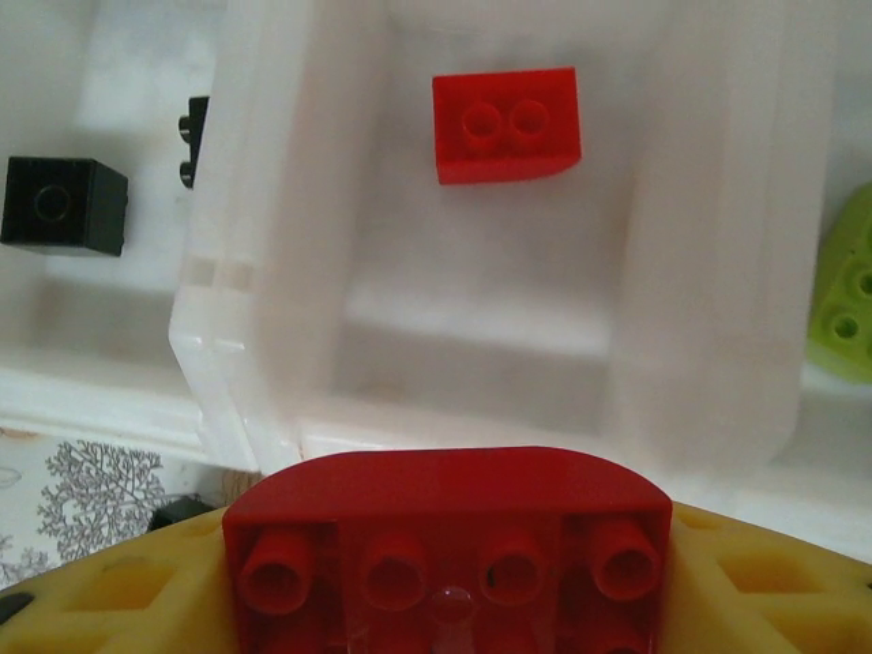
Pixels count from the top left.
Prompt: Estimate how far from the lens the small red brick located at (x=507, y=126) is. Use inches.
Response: Maybe 6.9 in.

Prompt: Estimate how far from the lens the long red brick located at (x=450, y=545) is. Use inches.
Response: Maybe 2.7 in.

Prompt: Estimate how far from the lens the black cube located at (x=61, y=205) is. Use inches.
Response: Maybe 7.3 in.

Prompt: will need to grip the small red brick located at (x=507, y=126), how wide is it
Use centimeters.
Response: 4.7 cm, roughly.

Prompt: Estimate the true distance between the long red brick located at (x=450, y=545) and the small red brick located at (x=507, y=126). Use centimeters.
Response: Best guess: 14.4 cm.

